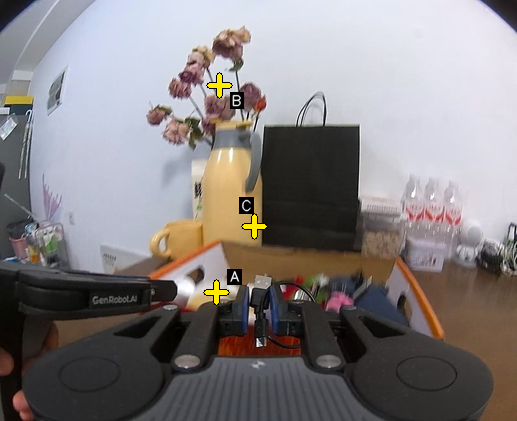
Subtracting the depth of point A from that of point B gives forty-one centimetres.
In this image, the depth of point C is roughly fifty-four centimetres.
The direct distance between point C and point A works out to twenty-six centimetres.
